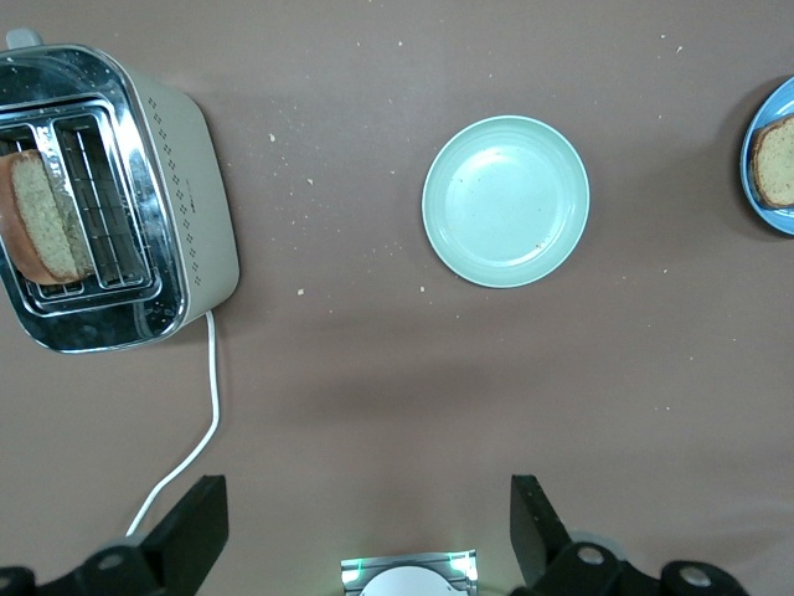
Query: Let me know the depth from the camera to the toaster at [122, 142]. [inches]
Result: The depth is 15.1 in.
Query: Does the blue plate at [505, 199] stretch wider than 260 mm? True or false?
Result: False
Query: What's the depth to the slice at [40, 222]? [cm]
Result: Roughly 36.4 cm.
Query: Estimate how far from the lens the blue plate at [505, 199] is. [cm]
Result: I'd estimate 57.6 cm.
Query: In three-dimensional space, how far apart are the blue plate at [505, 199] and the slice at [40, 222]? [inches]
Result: Best guess: 18.0 in.
